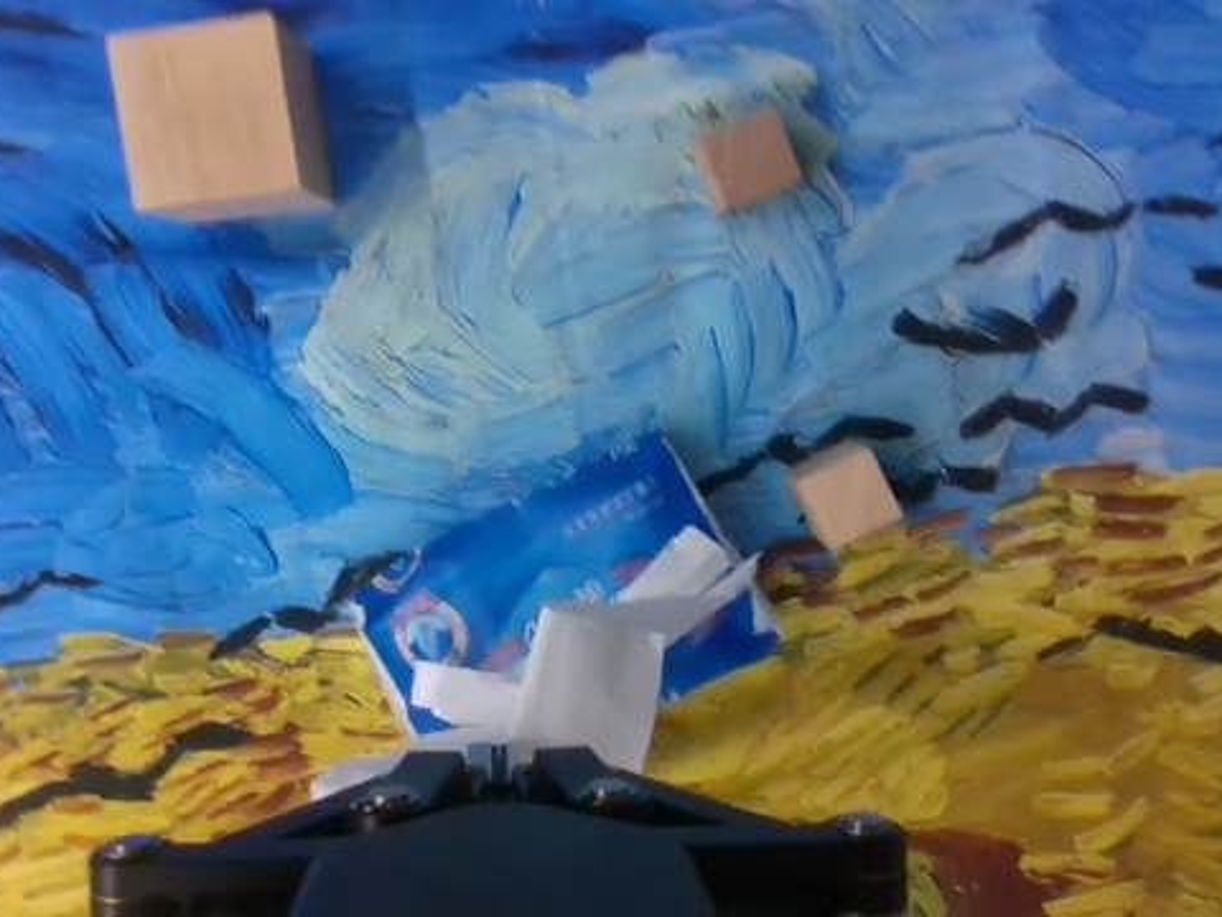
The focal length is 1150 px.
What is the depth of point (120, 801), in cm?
48.4
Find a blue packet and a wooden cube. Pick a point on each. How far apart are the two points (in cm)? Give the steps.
Blue packet: at (446, 610), depth ~ 42.8 cm
Wooden cube: at (215, 77), depth ~ 39.6 cm
Difference across the image ~ 20.3 cm
Depth difference = 42.8 - 39.6 = 3.2 cm
Total distance = sqrt(difference across the image**2 + depth difference**2) = sqrt(20.3**2 + 3.2**2) = 20.6 cm
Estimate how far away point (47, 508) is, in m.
0.47
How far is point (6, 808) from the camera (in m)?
0.49
